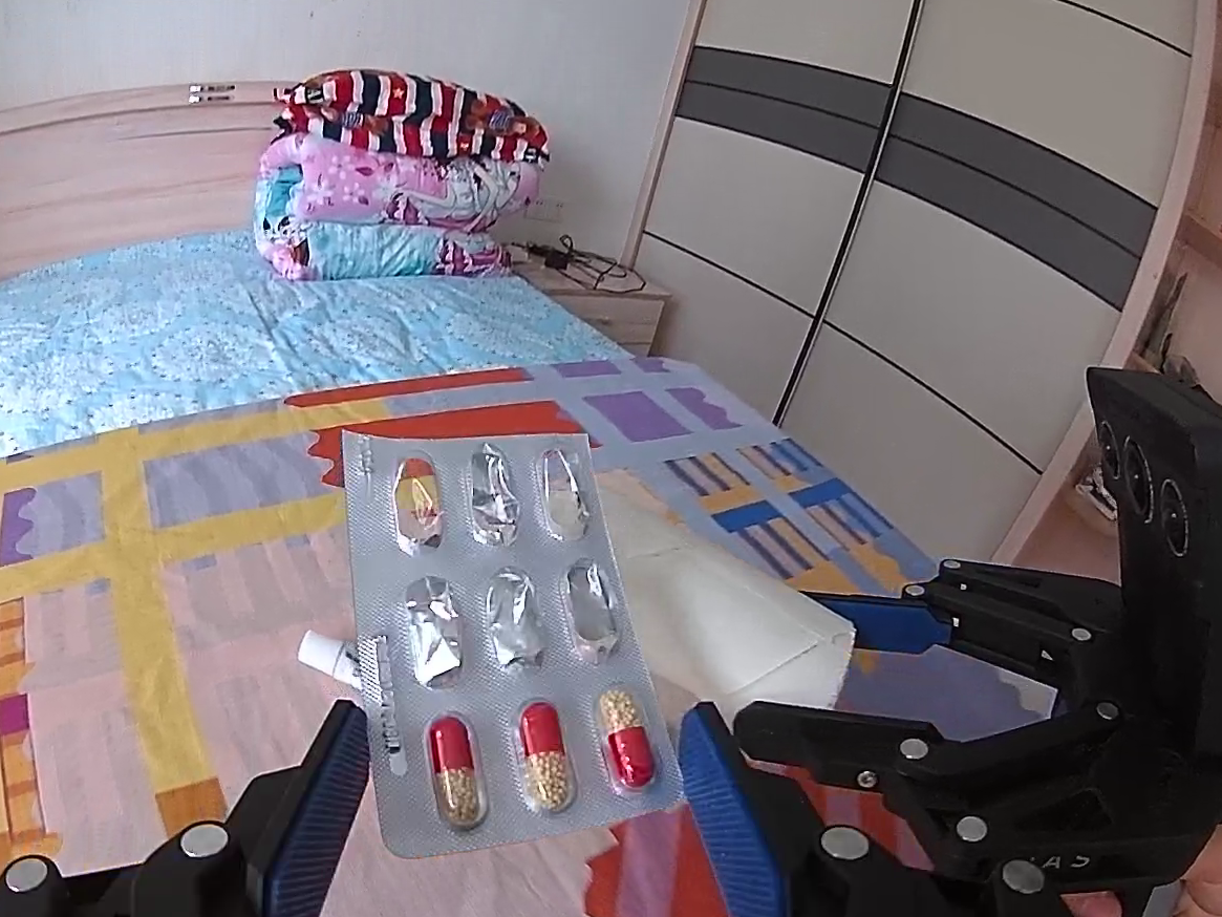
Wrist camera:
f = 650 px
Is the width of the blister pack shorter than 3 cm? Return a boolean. False
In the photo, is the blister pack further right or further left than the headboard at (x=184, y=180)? right
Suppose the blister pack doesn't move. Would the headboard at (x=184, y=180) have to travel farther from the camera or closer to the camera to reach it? closer
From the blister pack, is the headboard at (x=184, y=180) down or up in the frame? up
